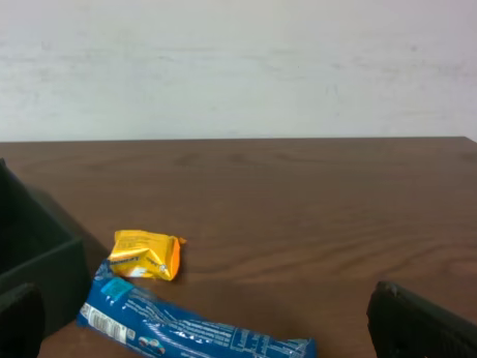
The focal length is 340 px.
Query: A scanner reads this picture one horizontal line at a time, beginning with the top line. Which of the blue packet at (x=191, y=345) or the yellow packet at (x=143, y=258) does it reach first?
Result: the yellow packet
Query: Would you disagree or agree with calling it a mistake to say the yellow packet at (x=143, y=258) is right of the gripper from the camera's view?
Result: agree
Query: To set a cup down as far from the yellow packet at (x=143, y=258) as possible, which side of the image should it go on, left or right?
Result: right
